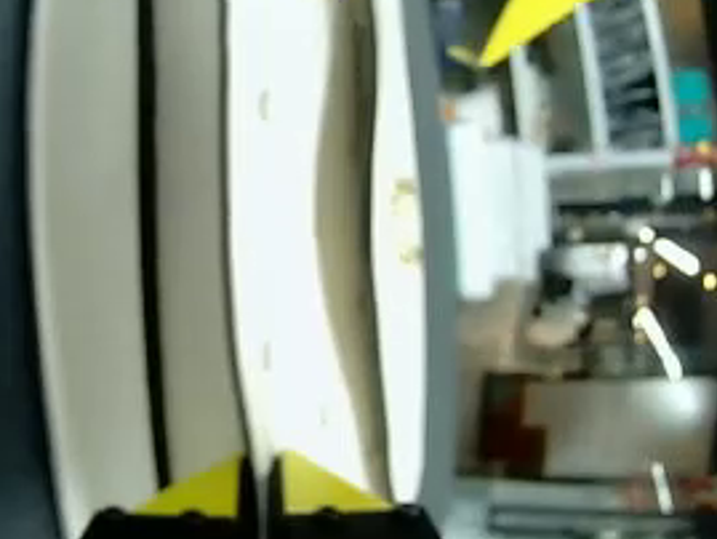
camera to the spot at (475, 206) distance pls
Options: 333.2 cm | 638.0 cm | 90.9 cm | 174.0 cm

174.0 cm

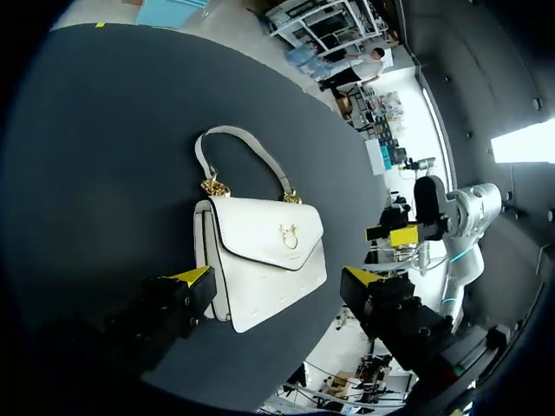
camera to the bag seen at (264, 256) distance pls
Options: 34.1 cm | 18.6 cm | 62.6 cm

18.6 cm

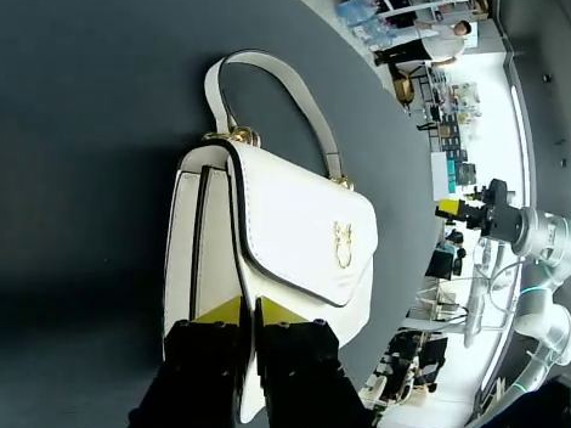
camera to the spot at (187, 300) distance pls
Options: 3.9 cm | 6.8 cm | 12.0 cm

12.0 cm

